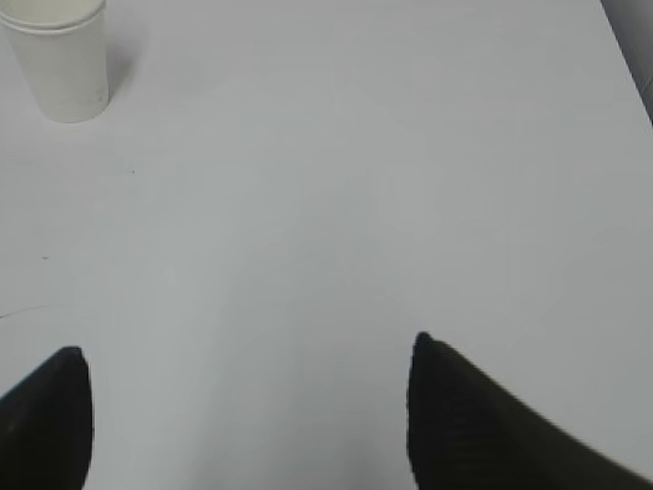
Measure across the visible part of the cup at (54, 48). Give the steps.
Actual size ~ 6.0 cm
Endpoints: (14, 50), (105, 47)
Size in the image = sqrt((105 - 14)**2 + (50 - 47)**2) = 91 px
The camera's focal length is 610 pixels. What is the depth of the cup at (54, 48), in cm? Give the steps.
Depth = focal length * actual size / size in the image = 610 * 6.0 / 91 = 40.2 cm
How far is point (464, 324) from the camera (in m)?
0.369
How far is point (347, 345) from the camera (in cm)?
35.6
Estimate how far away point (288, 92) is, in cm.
49.2
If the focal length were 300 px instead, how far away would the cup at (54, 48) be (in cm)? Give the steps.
Depth = focal length * actual size / size in the image = 300 * 6.0 / 91 = 19.8 cm
